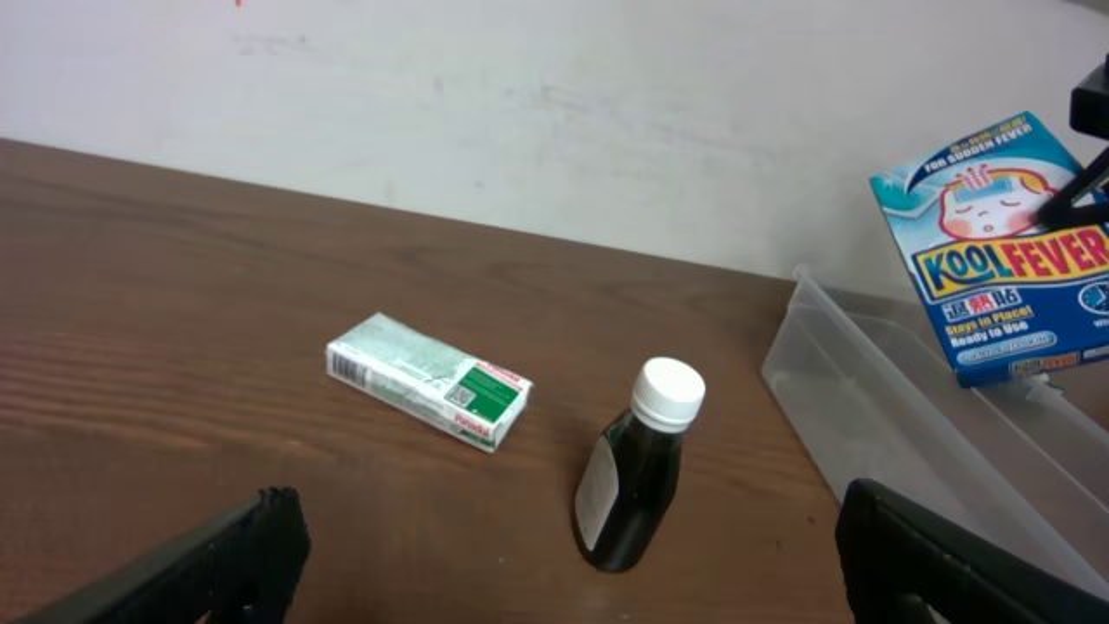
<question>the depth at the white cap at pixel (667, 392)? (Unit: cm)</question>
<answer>24.3</answer>
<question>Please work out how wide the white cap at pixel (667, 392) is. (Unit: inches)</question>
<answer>1.1</answer>
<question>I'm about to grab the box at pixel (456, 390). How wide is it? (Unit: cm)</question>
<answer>4.8</answer>
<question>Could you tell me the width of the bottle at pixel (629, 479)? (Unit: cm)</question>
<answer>4.2</answer>
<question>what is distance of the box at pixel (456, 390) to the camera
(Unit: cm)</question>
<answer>33.5</answer>
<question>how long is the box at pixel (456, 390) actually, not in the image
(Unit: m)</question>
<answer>0.123</answer>
